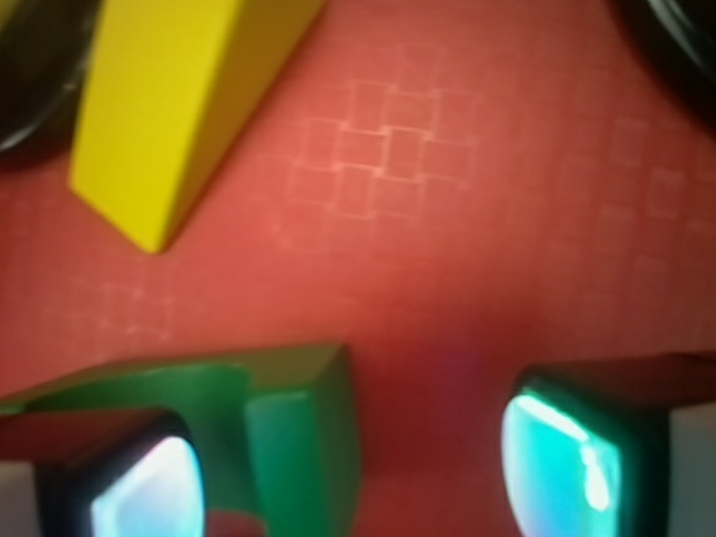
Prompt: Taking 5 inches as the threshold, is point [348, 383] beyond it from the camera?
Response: No

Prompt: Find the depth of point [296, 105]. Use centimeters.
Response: Depth: 8.4 centimeters.

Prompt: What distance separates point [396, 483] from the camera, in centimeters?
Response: Looks like 8.1 centimeters.

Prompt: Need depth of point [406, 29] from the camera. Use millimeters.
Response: About 81 millimeters.

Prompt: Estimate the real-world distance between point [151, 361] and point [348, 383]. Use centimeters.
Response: That's roughly 4.2 centimeters.

